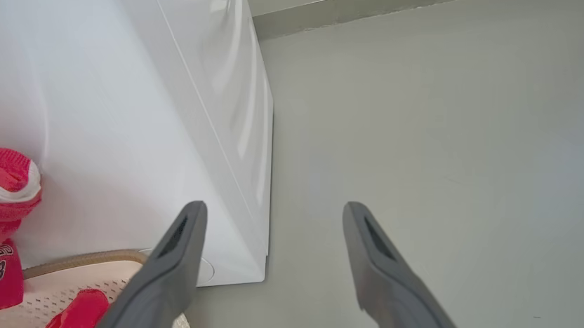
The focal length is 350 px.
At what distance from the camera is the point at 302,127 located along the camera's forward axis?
69.3 centimetres

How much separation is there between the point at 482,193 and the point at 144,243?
1.490ft

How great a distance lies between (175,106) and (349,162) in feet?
1.305

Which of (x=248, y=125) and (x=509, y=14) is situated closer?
(x=248, y=125)

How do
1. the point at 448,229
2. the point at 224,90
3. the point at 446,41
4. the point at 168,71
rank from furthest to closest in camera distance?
the point at 446,41 > the point at 448,229 > the point at 224,90 > the point at 168,71

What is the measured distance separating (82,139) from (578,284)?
520 millimetres

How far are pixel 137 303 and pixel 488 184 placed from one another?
1.782 feet

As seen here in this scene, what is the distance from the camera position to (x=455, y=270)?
1.400 feet

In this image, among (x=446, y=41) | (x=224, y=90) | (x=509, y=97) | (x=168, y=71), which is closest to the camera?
(x=168, y=71)

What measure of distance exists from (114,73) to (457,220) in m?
0.445

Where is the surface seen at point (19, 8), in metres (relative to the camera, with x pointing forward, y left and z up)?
(0.198, 0.163, 0.094)

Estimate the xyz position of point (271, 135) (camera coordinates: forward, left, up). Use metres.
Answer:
(0.665, 0.038, 0.054)

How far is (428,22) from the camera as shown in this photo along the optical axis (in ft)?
2.906

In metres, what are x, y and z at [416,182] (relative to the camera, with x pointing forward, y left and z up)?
(0.539, -0.189, -0.029)

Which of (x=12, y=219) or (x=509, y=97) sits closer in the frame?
(x=12, y=219)

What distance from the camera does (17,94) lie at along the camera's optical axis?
250 mm

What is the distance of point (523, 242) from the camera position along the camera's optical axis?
0.436 meters

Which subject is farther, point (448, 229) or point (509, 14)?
point (509, 14)

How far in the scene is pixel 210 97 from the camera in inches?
12.79

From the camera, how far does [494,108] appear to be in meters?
0.619

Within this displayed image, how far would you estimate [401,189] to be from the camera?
535mm

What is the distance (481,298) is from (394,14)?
79.1 centimetres

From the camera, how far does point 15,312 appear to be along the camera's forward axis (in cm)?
40.1
